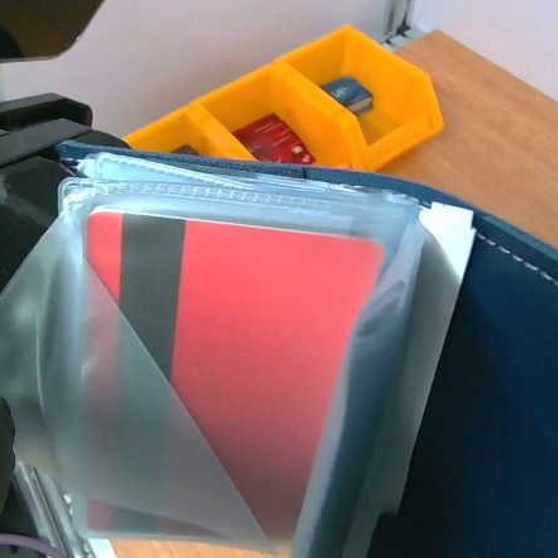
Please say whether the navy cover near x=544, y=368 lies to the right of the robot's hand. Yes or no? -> yes
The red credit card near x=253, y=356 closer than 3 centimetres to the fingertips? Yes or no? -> yes
